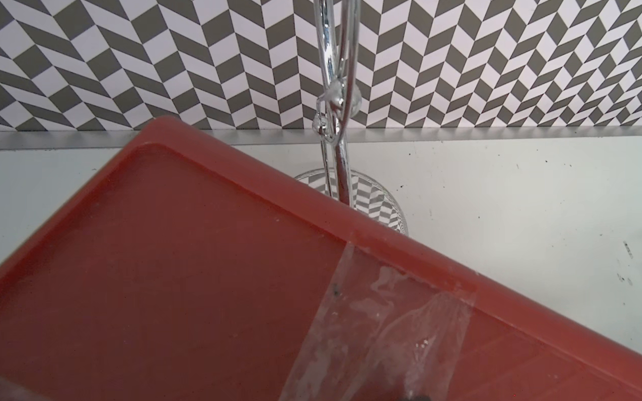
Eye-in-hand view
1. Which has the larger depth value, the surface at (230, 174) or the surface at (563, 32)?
the surface at (563, 32)
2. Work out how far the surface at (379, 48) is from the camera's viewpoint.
about 35.5 cm
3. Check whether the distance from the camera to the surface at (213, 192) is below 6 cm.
no
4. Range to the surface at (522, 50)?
about 36.4 cm
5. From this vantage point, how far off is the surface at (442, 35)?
about 34.6 cm
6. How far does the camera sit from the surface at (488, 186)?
about 40.7 cm
